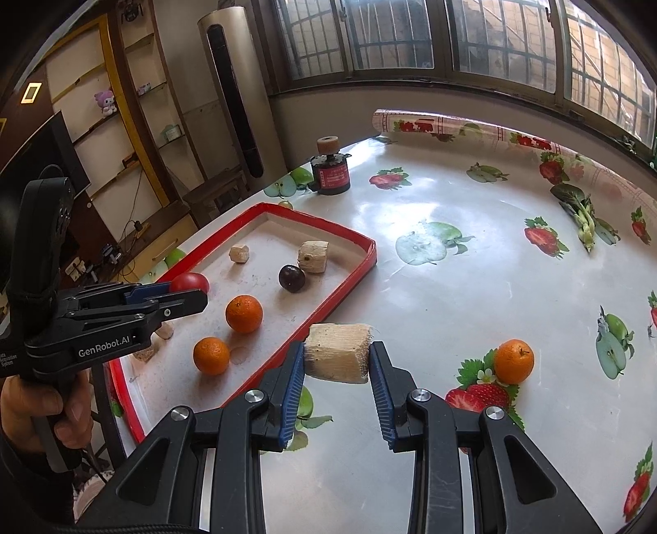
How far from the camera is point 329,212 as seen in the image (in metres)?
0.36

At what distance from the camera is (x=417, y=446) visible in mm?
62

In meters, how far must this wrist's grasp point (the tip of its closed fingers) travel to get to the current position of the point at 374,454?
0.09

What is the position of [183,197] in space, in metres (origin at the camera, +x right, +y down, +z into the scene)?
(-0.981, -0.554, 1.356)

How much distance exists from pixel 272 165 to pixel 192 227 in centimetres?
80.1

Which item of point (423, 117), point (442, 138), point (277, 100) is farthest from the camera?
point (277, 100)

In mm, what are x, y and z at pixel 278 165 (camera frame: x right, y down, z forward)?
(-467, -963, 1885)

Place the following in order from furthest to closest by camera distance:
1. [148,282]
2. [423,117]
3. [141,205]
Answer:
1. [141,205]
2. [423,117]
3. [148,282]

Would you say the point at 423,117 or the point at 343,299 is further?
the point at 423,117

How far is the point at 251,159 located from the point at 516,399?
81.25 inches

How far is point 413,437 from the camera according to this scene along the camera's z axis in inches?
2.44

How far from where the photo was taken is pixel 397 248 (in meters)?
0.28

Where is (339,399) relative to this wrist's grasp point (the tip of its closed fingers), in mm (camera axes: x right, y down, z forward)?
(2, 53, 52)

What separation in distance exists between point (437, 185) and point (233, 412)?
417 mm

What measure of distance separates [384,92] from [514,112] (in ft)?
2.39

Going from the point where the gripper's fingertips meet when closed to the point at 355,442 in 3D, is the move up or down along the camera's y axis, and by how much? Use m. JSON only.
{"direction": "down", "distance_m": 0.078}

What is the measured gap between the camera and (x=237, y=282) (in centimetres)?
28.4

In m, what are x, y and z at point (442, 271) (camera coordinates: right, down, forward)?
(0.112, -0.012, 0.249)

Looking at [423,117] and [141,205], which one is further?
[141,205]

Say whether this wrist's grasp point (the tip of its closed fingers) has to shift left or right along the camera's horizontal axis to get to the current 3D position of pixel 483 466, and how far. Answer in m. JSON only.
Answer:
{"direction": "right", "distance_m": 0.041}

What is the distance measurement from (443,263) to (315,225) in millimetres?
157

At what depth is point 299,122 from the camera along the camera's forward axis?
1.69m

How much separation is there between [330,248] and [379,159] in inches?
11.55

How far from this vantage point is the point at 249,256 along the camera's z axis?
31.4 centimetres

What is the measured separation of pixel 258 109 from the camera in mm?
1486

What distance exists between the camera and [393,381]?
3.31 inches

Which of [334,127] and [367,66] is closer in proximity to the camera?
[367,66]
